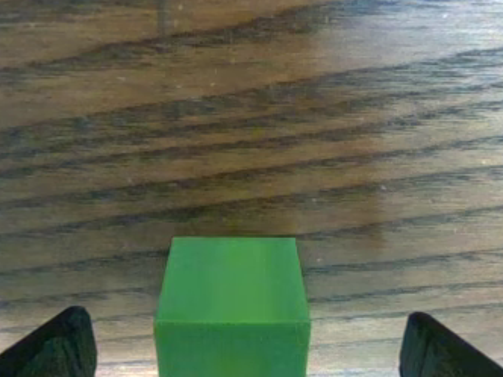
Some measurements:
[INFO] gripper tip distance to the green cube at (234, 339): 0.020 metres.
